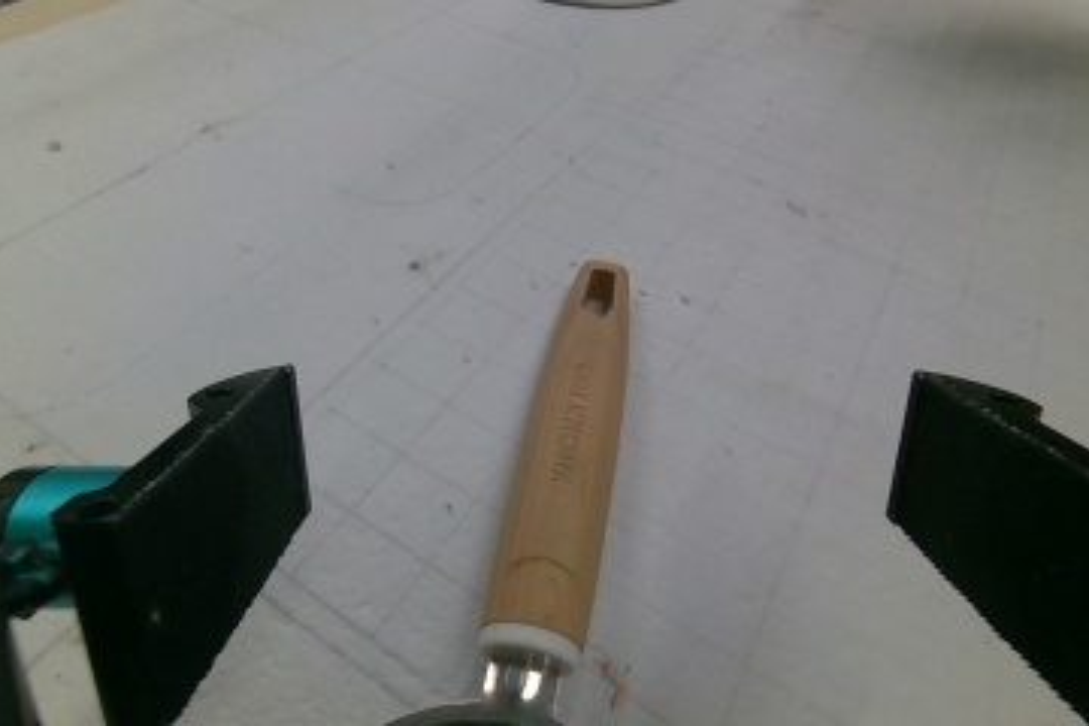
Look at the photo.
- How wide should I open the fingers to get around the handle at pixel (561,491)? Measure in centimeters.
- 2.1 cm
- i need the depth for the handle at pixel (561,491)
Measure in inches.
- 5.5 in.
